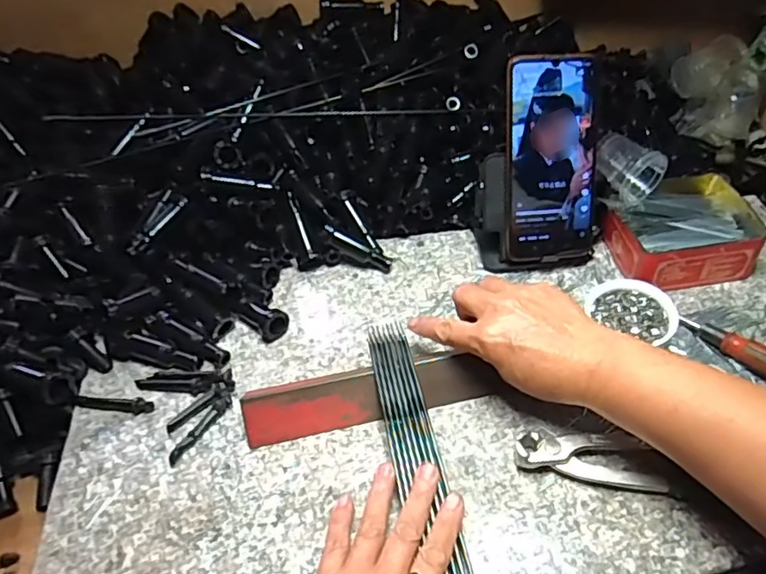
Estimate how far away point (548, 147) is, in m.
0.501
